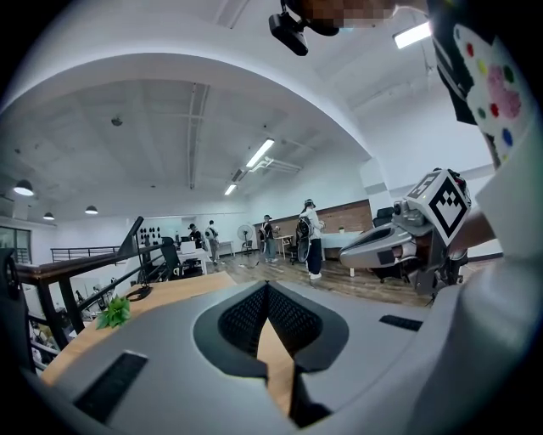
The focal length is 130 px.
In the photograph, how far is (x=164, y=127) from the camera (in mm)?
2058

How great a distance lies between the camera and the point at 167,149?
2764 millimetres

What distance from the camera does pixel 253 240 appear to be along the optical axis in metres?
6.193

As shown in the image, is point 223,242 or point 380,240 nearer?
point 380,240

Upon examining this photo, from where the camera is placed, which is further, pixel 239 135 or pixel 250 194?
pixel 250 194

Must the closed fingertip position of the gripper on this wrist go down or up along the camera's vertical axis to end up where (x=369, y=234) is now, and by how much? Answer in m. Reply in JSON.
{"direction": "up", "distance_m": 0.028}

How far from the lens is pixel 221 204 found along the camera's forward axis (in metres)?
5.966

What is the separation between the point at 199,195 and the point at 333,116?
599.1 centimetres

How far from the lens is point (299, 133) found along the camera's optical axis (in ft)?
9.713

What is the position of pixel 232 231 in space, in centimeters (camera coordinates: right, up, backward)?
(-181.7, -62.2, -606.6)

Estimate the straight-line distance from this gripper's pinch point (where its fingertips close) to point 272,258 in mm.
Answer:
4409

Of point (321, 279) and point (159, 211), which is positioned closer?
point (321, 279)

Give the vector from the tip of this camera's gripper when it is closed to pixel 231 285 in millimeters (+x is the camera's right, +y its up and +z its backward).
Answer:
(-276, -401, -694)

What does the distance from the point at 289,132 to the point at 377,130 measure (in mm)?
2037

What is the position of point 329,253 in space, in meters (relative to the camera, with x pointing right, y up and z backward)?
(1.684, -0.995, -3.405)

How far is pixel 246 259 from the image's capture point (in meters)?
5.025

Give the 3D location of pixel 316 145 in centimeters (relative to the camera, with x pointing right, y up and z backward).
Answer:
(138.6, 218.2, -341.7)

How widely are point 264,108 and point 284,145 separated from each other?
1.332 meters

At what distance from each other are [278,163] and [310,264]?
2.692m

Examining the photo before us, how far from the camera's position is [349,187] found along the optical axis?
2.799 m

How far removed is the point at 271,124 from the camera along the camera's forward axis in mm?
2611

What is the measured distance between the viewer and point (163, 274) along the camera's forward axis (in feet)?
6.624

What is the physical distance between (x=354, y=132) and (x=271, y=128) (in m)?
1.910

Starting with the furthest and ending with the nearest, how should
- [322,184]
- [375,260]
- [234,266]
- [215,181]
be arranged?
[215,181] → [234,266] → [322,184] → [375,260]

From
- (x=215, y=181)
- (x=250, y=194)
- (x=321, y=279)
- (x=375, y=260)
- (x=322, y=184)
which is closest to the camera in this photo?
(x=375, y=260)

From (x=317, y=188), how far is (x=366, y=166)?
1510 millimetres

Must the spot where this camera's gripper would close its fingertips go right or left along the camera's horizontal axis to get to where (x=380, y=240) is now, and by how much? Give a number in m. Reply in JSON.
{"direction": "right", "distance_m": 0.136}
